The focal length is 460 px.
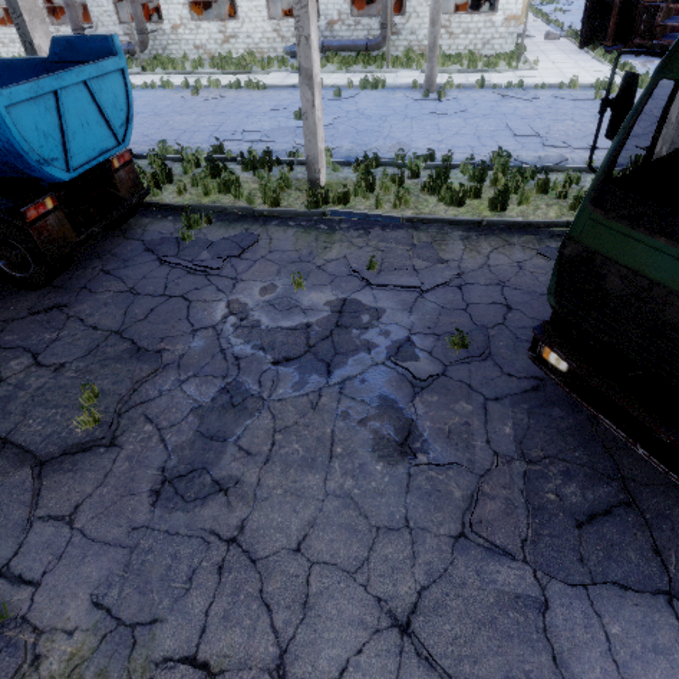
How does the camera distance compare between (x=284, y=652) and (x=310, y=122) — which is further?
(x=310, y=122)

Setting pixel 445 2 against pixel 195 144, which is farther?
pixel 445 2

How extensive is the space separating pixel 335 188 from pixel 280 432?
682 cm

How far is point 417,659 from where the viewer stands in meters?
3.47

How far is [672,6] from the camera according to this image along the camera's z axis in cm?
1921

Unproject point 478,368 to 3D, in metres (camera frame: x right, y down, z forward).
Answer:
(1.72, 0.34, 5.71)

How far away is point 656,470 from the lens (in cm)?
451

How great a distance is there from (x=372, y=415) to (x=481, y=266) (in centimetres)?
366

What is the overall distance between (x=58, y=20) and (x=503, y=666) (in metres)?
39.0

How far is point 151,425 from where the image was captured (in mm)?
5216

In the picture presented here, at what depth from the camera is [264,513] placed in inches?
172

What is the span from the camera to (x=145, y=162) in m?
12.1

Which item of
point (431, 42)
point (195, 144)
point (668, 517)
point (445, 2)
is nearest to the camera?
point (668, 517)

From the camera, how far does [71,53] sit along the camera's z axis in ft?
24.1

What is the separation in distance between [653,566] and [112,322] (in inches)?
270

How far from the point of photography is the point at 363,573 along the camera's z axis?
3.93 meters

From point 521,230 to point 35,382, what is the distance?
26.4 feet

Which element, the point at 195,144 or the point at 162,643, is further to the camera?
the point at 195,144

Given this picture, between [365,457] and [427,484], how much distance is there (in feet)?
2.19

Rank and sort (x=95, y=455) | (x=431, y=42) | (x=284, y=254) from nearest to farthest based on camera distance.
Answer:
(x=95, y=455), (x=284, y=254), (x=431, y=42)

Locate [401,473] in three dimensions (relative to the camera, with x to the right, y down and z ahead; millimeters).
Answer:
(613, 1312, 4637)

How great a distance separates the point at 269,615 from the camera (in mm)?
3724

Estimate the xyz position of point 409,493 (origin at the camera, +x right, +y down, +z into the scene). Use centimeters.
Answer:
(67, 145, 447)
